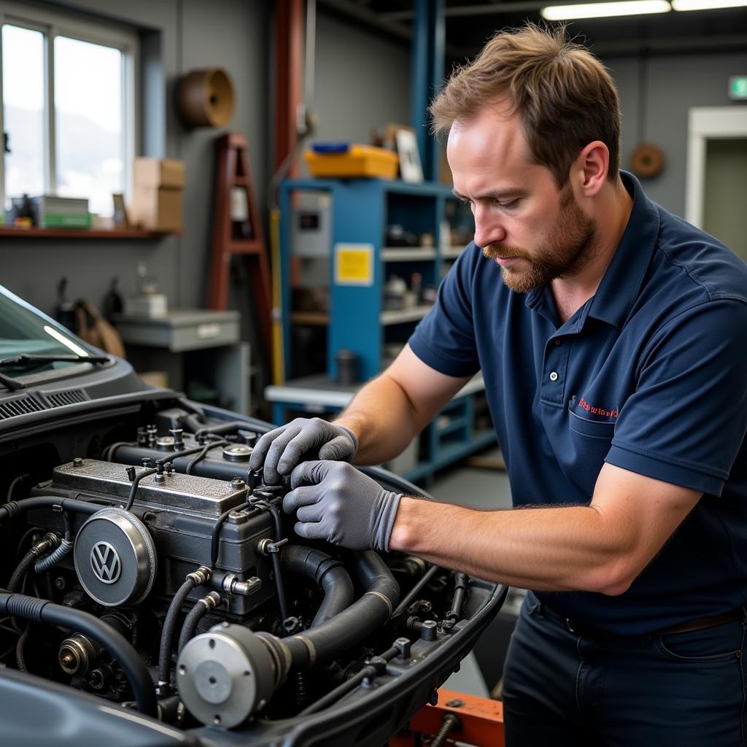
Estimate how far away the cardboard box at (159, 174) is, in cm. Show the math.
Edges: (133, 171), (184, 175)
Real size ~ 27.6 cm
Size in pixels = sqrt((184 - 133)**2 + (175 - 171)**2) = 51 px
Focal length ~ 880 px
Distance = focal length * real size / size in pixels = 880 * 27.6 / 51 = 476.2 cm
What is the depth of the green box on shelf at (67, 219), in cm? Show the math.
Edges: (38, 218), (91, 218)
Real size ~ 25.4 cm
Size in pixels = 91 - 38 = 53 px
Distance = focal length * real size / size in pixels = 880 * 25.4 / 53 = 421.7 cm
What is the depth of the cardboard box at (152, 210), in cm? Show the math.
Edges: (129, 210), (183, 210)
Real size ~ 29.3 cm
Size in pixels = 183 - 129 = 54 px
Distance = focal length * real size / size in pixels = 880 * 29.3 / 54 = 477.5 cm
